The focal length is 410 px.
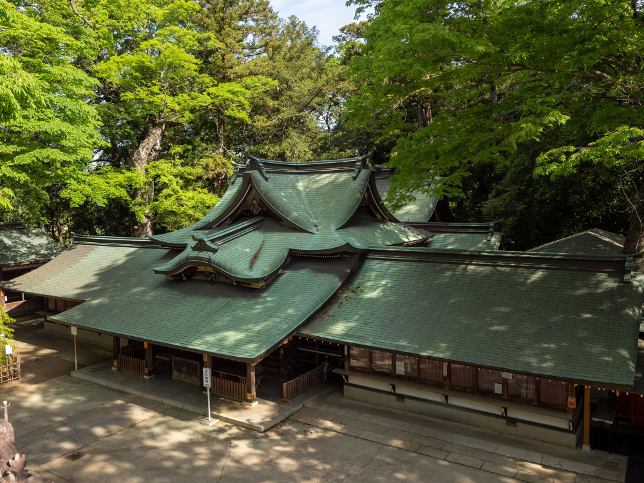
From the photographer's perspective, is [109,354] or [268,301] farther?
[109,354]

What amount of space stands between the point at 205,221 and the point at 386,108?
10086 millimetres

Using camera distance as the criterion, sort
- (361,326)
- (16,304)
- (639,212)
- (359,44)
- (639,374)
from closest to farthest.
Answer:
(639,374)
(361,326)
(639,212)
(16,304)
(359,44)

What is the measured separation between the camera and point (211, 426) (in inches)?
483

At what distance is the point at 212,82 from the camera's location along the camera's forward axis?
109ft

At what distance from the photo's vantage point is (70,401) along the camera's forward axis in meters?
14.1

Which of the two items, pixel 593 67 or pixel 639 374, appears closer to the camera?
pixel 639 374

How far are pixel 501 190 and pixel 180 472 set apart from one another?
103ft

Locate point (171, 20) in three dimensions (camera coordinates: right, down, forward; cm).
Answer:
(-1190, -1745, 3231)

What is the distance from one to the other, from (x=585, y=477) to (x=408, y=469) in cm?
394

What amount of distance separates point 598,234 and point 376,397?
62.9 feet

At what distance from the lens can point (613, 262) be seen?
11680mm

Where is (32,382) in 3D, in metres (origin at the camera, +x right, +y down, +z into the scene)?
(-11.23, 5.46, 15.84)

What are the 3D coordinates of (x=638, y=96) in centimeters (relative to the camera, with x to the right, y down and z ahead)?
(1017, -466, 1312)

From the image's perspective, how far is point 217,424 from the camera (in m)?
12.4

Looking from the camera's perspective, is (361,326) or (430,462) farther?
(361,326)

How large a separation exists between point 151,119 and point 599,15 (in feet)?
105

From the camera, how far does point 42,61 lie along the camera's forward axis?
2316cm

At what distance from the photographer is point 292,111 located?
40.8 m

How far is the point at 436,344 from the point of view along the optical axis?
11.2 meters

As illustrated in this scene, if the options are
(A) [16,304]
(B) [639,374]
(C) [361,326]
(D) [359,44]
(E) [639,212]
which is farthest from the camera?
(D) [359,44]

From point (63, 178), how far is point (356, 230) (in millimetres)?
18987

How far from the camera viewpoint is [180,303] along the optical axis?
51.2ft
